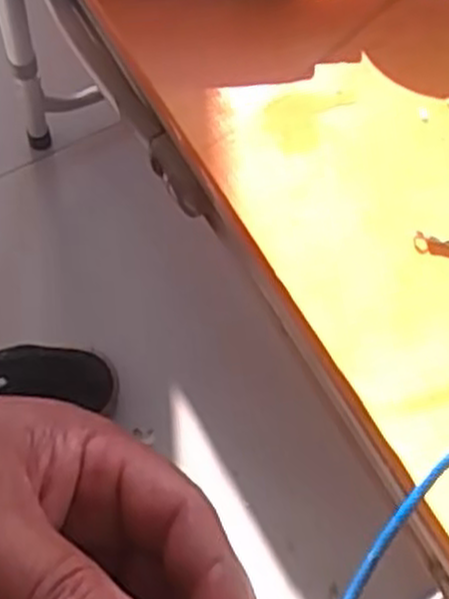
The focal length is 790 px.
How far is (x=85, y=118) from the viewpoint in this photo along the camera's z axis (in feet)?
2.729

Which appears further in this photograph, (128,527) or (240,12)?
(240,12)

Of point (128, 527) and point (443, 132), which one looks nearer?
point (128, 527)

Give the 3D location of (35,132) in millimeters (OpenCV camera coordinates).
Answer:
(-205, -180, 830)

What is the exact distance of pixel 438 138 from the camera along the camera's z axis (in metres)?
0.280

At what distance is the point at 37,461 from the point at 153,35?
15.2 centimetres

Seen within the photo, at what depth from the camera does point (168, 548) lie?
0.241m

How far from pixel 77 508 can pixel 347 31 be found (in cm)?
19.3

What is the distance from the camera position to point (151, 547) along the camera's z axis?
0.247 m

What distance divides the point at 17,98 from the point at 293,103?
580mm

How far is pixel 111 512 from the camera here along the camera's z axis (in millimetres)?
245

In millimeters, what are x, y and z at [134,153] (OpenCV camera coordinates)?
(-102, -165, 876)

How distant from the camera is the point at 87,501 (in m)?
0.244

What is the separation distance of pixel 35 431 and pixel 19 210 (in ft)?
2.226

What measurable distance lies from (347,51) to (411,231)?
74 millimetres

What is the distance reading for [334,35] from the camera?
0.954ft

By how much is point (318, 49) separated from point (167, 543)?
176 mm

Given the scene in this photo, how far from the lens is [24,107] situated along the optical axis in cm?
80.0

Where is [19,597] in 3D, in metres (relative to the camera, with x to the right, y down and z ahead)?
(-0.051, 0.072, 0.206)

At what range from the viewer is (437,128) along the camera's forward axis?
0.282 meters
